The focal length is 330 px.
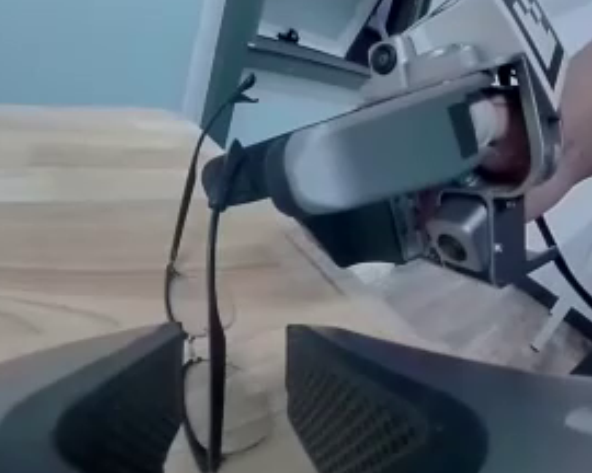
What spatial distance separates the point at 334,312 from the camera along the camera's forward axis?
27.6 cm

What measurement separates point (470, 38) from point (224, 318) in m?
0.224

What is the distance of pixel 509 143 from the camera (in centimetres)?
13.7

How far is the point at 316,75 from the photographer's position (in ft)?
3.953

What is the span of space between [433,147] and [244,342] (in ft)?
0.559

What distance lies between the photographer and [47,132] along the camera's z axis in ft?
1.205

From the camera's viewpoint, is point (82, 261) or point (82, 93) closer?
point (82, 261)

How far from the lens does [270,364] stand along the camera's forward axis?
213mm

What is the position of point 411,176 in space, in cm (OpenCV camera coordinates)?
(3.9, -1.9, 10.9)

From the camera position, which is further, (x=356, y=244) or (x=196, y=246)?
(x=196, y=246)

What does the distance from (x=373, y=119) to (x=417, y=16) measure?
5.340ft

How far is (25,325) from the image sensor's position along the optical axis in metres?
0.161

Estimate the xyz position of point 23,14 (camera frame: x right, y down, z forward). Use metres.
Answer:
(-0.710, -0.568, 0.557)

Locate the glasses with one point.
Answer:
(209, 401)

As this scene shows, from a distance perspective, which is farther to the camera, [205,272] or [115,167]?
[115,167]

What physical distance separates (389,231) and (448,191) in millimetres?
42

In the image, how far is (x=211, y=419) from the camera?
16.4cm

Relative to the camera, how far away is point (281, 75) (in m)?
1.137
